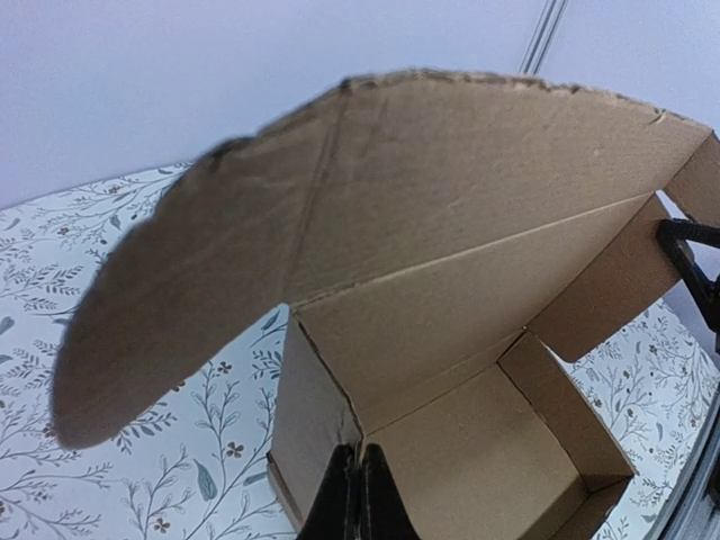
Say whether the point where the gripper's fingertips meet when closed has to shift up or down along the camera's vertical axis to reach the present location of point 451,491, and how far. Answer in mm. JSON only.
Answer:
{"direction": "down", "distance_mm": 134}

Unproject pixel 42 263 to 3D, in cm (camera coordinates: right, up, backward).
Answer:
(-35.8, 0.1, -33.6)

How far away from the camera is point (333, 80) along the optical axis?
1.753 ft

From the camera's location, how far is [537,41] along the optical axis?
2.141 ft

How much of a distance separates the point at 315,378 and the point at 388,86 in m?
0.080

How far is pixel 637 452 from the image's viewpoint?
324 mm

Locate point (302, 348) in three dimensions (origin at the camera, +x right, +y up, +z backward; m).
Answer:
(-0.015, -0.023, -0.105)

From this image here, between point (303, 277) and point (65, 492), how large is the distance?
12.11 inches

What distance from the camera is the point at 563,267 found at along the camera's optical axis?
20.0 centimetres

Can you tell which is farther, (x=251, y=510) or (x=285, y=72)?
(x=285, y=72)

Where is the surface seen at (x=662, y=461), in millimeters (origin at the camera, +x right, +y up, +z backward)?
(368, -238, -317)

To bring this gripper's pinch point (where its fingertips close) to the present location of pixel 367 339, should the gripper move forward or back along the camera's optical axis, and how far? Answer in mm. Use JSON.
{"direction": "forward", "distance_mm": 42}

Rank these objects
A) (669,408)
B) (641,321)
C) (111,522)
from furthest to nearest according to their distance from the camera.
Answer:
(641,321) → (669,408) → (111,522)

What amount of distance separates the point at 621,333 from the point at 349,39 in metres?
0.576

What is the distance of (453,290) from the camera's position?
136 millimetres

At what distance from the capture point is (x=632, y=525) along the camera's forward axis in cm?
26.2

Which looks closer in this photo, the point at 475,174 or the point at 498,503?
the point at 475,174

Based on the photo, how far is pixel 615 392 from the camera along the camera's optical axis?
37.8 cm

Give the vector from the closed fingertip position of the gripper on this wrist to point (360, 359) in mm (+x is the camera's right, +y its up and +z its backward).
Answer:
(1, 14, -58)

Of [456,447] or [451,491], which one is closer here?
[451,491]

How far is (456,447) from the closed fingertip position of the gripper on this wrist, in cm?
24.8

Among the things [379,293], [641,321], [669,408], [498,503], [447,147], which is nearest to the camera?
[447,147]

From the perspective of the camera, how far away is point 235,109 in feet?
1.608

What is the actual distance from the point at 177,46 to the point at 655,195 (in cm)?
50.2

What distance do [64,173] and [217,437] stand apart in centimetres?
40.6

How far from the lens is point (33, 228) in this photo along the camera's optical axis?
36.3 cm

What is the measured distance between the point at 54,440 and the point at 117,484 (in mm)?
71
